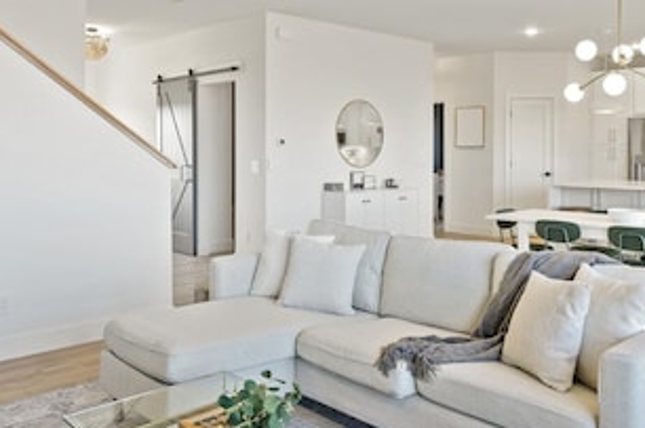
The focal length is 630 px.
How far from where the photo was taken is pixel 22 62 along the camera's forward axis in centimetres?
395

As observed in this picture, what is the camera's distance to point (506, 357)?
256 cm

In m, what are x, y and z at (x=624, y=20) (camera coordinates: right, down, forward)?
(3.34, -2.15, 6.66)

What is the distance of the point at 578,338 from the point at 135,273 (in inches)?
130

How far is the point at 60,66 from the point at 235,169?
2.50m

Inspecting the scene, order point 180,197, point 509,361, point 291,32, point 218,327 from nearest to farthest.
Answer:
point 509,361 → point 218,327 → point 291,32 → point 180,197

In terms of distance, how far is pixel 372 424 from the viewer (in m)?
2.85

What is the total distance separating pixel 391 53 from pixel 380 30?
0.42 metres

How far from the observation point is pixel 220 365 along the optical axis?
297 centimetres

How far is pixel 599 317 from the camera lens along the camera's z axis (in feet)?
7.70

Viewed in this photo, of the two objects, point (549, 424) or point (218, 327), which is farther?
point (218, 327)

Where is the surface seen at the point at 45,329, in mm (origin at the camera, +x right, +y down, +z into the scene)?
(-1797, 732, 4225)

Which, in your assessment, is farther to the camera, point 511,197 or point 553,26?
point 511,197

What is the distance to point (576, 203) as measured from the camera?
7.85 metres

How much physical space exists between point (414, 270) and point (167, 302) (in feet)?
7.63

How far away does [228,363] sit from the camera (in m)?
2.99

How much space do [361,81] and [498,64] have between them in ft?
9.04

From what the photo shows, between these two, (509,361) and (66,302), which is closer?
(509,361)

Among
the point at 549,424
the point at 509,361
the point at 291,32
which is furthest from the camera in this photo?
the point at 291,32

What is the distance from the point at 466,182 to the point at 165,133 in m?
4.54

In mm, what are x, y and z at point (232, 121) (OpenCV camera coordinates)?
(-1083, -1149, 7564)

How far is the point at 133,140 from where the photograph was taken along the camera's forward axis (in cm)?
457

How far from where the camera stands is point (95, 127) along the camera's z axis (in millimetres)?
4383
